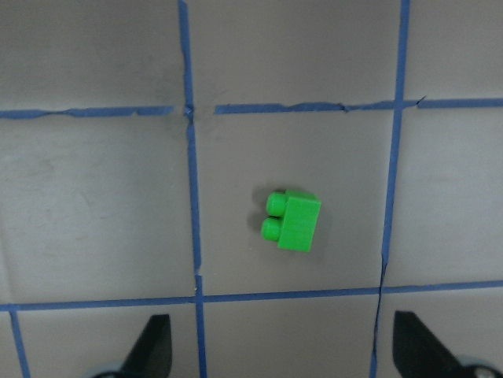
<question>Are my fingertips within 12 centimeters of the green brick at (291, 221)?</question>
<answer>No</answer>
